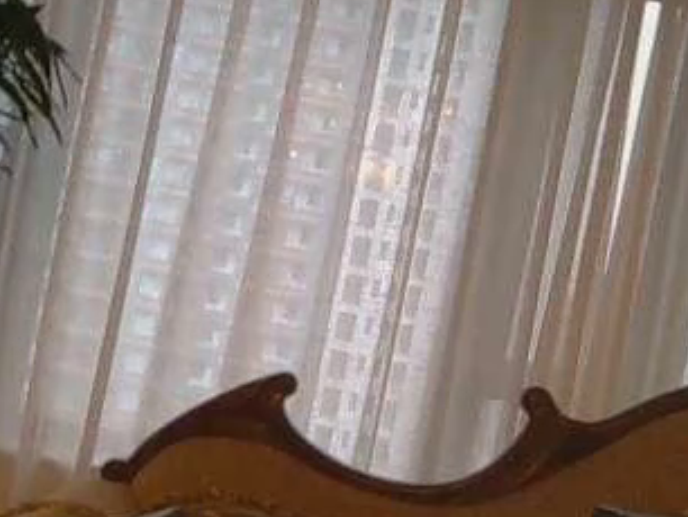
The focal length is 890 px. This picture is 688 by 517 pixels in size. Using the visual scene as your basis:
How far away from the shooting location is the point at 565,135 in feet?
8.368

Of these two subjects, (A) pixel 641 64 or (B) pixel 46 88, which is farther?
(A) pixel 641 64

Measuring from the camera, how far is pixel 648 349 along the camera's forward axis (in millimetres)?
2516

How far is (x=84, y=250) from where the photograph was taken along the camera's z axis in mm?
2510

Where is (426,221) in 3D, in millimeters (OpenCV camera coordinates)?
(233, -103, 2522)

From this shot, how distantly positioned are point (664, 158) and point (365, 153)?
862 mm

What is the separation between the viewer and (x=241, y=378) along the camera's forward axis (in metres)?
2.461

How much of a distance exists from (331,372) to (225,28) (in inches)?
40.11

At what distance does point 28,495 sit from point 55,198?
837 mm

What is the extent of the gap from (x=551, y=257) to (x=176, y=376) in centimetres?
111.5

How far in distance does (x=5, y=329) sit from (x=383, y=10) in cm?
140.3

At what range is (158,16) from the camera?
2559 mm

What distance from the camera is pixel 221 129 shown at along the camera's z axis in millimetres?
2536

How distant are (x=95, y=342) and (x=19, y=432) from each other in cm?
33.6

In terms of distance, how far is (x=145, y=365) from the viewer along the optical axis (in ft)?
8.145

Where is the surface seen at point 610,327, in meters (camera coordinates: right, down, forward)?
(0.758, 0.196, 2.507)

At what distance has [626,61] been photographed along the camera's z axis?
2572 millimetres

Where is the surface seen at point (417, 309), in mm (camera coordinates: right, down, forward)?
(207, 144, 2504)

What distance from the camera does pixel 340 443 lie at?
2.459 m

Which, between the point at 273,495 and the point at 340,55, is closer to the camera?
the point at 273,495

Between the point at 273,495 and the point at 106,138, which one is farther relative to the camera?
the point at 106,138
